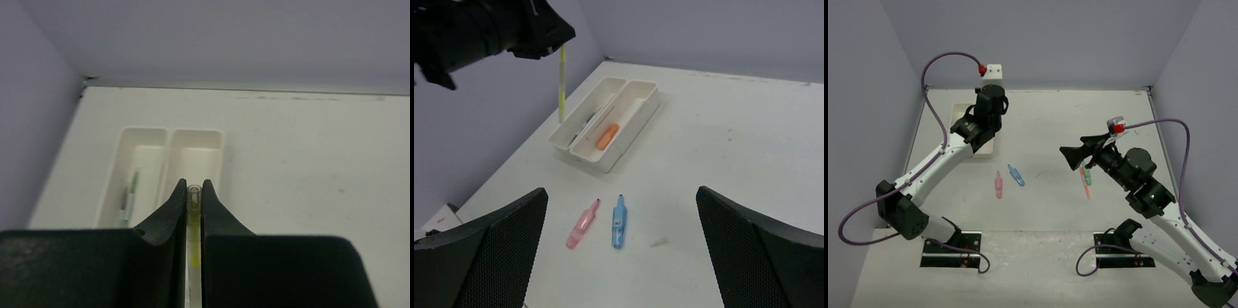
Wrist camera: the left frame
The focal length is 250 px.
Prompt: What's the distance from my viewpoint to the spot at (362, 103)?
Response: ~50 centimeters

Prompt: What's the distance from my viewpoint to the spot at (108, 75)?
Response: ~61 centimeters

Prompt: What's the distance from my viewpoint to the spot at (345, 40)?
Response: ~43 centimeters

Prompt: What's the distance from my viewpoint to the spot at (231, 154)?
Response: ~49 centimeters

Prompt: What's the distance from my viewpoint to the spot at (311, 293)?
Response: ~3 centimeters

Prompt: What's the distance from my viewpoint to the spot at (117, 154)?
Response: ~45 centimeters

